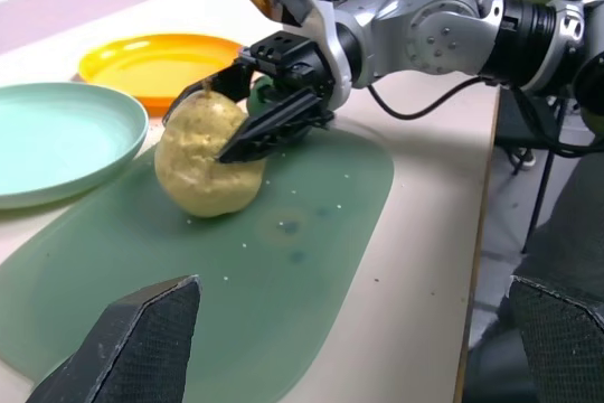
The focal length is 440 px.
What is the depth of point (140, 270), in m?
0.271
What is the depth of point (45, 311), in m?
0.243
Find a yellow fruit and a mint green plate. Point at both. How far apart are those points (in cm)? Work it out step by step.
Yellow fruit: at (208, 188), depth: about 28.2 cm
Mint green plate: at (275, 264), depth: about 28.2 cm
Difference across the image: about 6.5 cm
Depth difference = 28.2 - 28.2 = 0.0 cm
Straight-line distance = sqrt(difference across the image^2 + depth difference^2) = sqrt(6.5^2 + 0.0^2) = 6.5 cm
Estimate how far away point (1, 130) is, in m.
0.387
